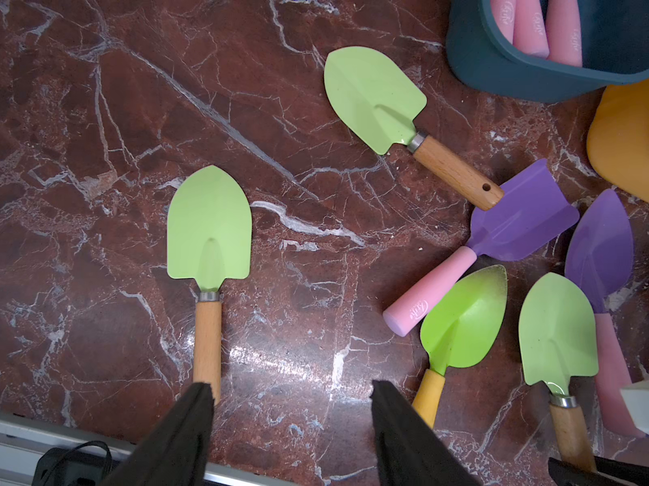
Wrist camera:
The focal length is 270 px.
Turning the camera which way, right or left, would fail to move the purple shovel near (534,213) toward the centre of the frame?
left

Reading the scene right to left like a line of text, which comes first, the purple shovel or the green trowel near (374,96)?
the purple shovel

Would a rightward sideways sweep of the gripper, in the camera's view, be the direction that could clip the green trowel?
yes

